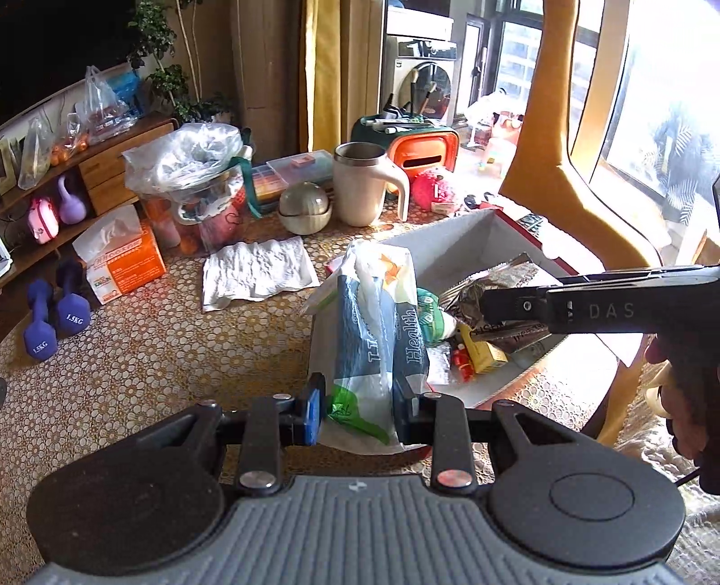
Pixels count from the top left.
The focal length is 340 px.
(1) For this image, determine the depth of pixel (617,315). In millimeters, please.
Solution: 107 mm
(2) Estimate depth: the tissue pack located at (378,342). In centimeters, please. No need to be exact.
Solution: 14 cm
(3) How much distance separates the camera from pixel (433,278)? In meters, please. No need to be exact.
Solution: 0.48 m
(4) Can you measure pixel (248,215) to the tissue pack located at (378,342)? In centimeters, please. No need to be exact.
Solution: 52 cm
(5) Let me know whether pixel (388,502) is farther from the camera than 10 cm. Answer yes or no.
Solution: No
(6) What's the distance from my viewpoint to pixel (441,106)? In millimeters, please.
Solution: 1978 mm
